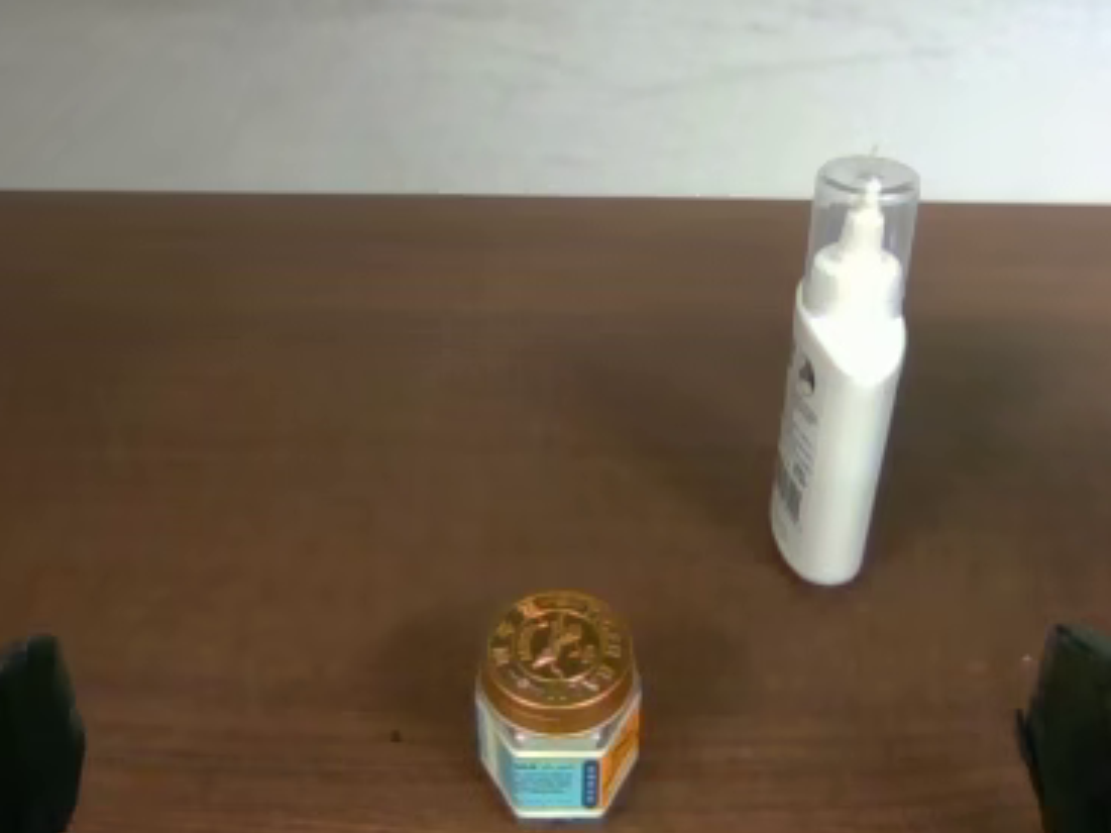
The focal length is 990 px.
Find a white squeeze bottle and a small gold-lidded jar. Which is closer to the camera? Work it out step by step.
White squeeze bottle: pixel (846, 365), depth: about 29.7 cm
Small gold-lidded jar: pixel (555, 698), depth: about 24.9 cm
Compare the depths: 24.9 < 29.7
Closer: small gold-lidded jar
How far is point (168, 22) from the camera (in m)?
0.601
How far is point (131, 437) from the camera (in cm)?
42.1
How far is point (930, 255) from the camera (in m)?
0.565
